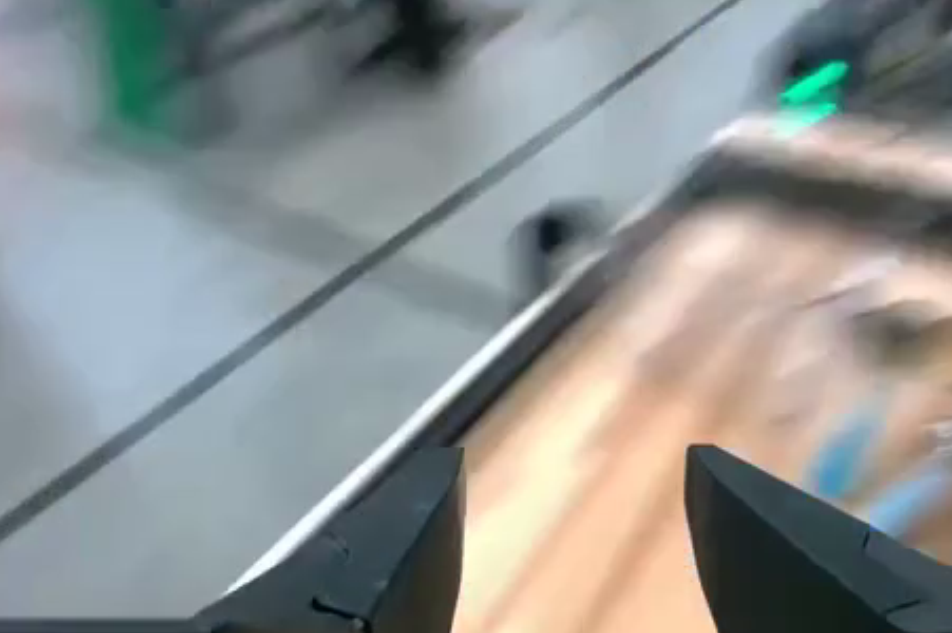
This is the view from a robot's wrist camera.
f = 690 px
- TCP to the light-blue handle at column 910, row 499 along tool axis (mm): 229
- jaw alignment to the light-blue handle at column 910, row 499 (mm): right by 204; down by 144
